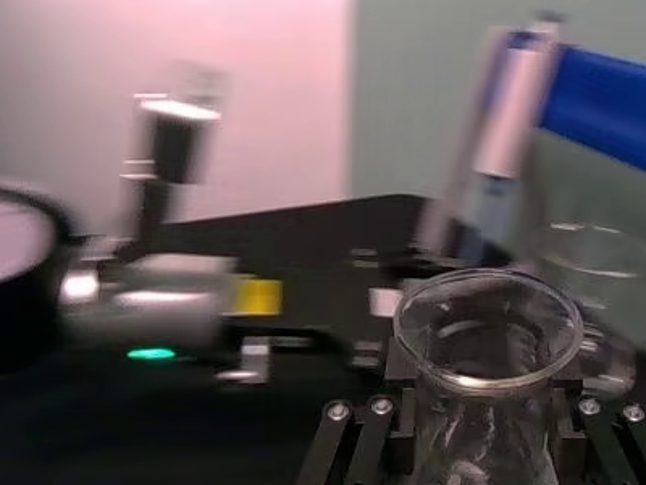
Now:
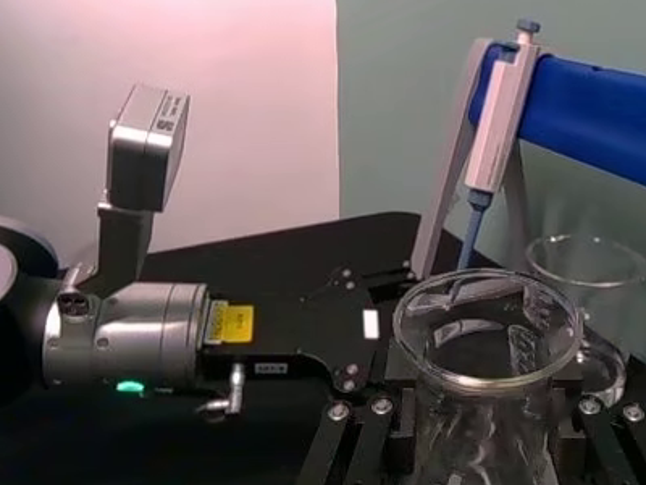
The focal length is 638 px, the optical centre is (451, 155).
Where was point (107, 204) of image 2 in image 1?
[142, 175]
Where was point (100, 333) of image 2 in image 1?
[129, 301]
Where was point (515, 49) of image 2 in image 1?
[531, 37]
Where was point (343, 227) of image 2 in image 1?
[358, 206]
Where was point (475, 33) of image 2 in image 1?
[491, 20]
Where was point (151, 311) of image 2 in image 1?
[178, 281]
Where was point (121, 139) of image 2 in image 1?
[156, 112]
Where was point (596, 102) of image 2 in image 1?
[615, 94]
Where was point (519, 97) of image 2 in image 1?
[537, 86]
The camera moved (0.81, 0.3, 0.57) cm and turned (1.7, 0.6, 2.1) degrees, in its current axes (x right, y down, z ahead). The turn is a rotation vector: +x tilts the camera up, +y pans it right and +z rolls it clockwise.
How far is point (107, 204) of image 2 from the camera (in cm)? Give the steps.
Same point in image 1: (142, 175)
Lens distortion: small
Corrected for the turn = (142, 175) rotated by (-1.7, -0.6, -2.1) degrees = (134, 206)
Parallax in x = 134 − 107 = 27 px
Pixels from centre = 134 − 451 = -317 px
Depth = (focal length × move right − pixels from centre × move ahead) / parallax = (638 × 0.81 − (-317) × 0.57) / 27 = (516.78 − (-180.69)) / 27 = 697.47 / 27 = 25.8 cm
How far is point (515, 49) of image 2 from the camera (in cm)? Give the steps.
Same point in image 1: (531, 37)
Lens distortion: small
Corrected for the turn = (531, 37) rotated by (-1.7, -0.6, -2.1) degrees = (520, 54)
Parallax in x = 520 − 515 = 5 px, too small to triangulate
Depth ≈ 49.1 cm
